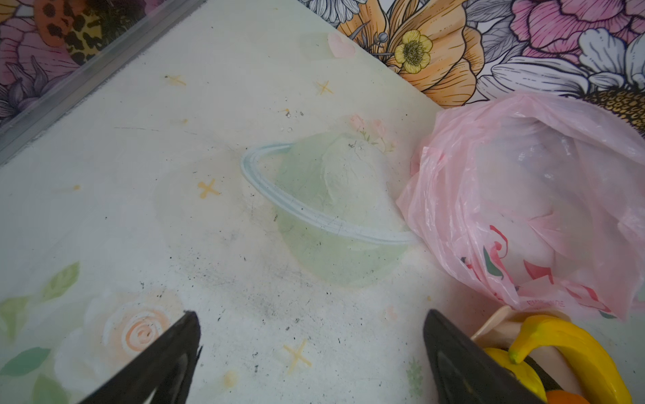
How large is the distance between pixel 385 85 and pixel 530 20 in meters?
0.185

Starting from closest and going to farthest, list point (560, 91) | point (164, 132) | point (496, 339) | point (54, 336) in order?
point (54, 336) < point (164, 132) < point (496, 339) < point (560, 91)

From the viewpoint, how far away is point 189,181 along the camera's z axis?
24.0cm

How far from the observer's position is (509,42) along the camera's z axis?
1.048ft

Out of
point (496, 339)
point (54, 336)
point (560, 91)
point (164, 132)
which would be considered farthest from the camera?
point (560, 91)

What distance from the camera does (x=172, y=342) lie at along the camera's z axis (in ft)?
0.235

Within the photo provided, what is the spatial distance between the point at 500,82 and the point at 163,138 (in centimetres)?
47.9

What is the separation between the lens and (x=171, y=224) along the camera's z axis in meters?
0.224

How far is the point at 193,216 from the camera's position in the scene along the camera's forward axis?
23.2 cm

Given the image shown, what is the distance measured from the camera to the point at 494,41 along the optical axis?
32.4 centimetres

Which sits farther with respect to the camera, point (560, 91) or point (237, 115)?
point (560, 91)

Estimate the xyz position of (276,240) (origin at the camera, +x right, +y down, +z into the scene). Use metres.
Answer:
(-0.053, 0.040, 0.255)

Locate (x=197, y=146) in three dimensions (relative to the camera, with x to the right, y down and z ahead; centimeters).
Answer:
(-14.3, -5.9, 25.3)

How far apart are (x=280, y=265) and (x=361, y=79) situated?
300 mm

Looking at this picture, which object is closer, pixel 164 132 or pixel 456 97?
pixel 164 132

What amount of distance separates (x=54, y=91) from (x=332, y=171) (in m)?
0.350

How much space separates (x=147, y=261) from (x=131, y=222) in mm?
39

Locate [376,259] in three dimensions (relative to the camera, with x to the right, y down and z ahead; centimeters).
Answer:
(6.6, 6.7, 29.1)

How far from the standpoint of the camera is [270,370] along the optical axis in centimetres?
21.9

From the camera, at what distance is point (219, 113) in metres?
0.272

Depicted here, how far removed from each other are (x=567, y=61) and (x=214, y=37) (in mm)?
476

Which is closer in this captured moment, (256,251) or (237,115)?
(256,251)

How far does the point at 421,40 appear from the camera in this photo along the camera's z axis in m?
0.357
